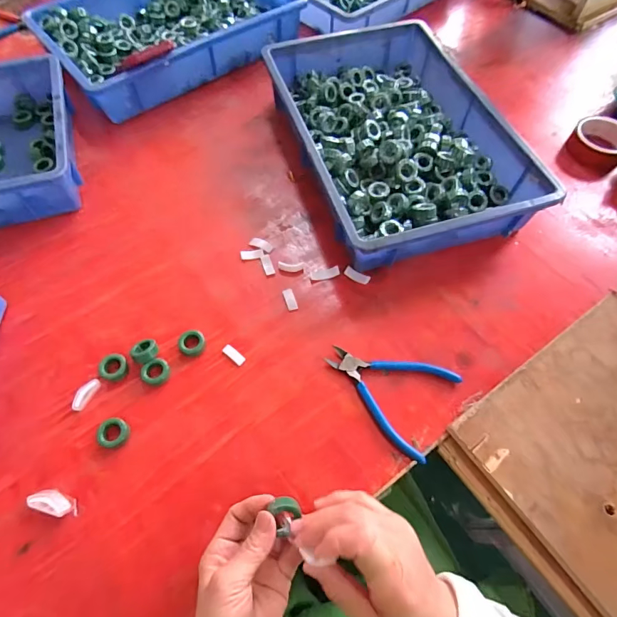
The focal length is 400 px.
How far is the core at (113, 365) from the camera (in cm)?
46.4
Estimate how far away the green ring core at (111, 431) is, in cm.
42.9
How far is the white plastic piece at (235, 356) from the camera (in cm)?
47.9
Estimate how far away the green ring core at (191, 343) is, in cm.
47.9
